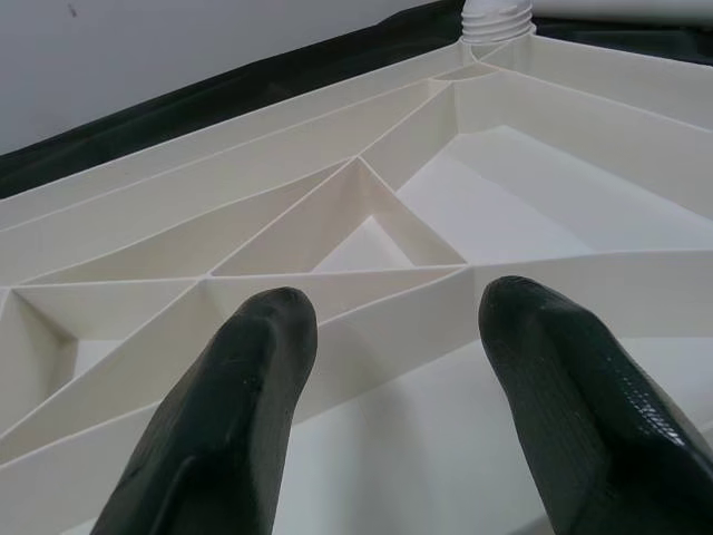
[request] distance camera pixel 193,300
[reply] 170 millimeters
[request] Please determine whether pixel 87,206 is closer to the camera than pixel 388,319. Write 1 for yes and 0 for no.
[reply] 0
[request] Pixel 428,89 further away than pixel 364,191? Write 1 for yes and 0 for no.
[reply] 1
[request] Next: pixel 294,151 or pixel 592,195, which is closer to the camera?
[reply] Pixel 592,195
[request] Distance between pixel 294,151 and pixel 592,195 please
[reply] 162 millimeters
